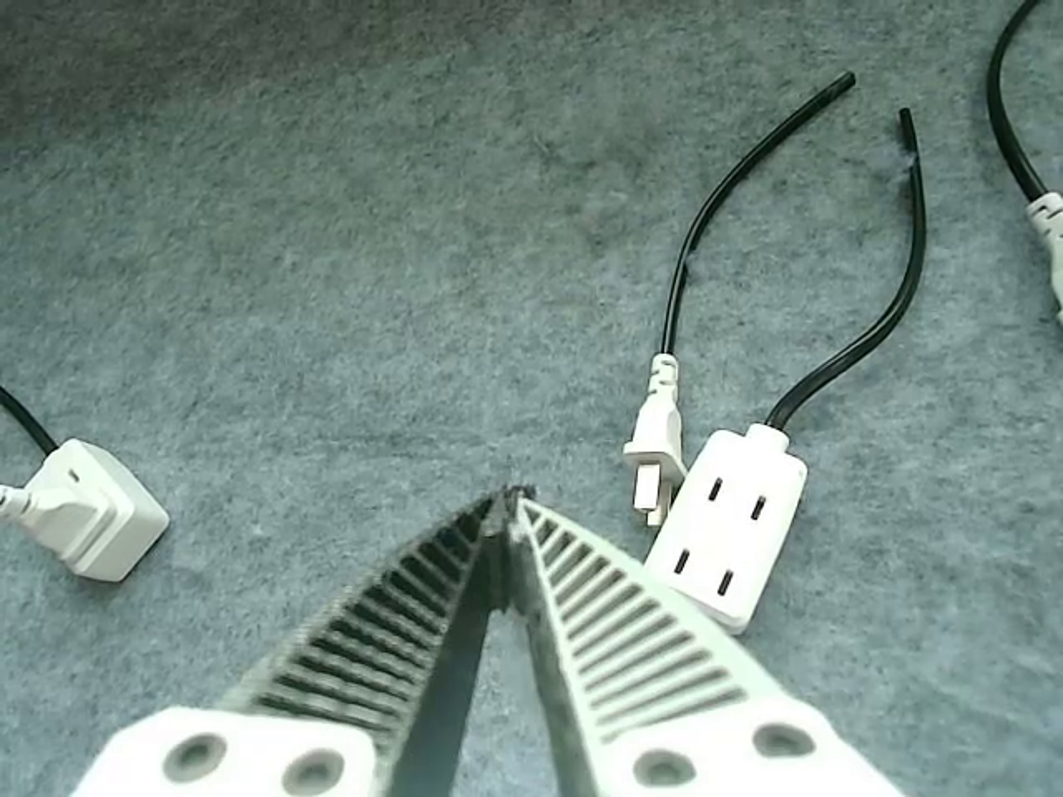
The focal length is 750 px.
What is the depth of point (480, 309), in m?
0.266
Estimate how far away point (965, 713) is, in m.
0.184
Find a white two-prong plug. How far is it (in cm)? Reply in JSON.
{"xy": [83, 505], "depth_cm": 24.4}
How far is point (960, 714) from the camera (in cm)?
18.4
